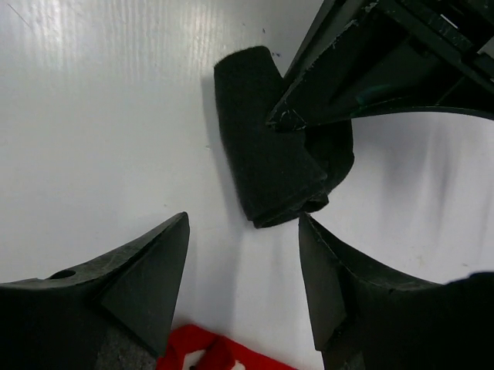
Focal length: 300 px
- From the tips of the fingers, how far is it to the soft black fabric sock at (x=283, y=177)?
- about 37 mm
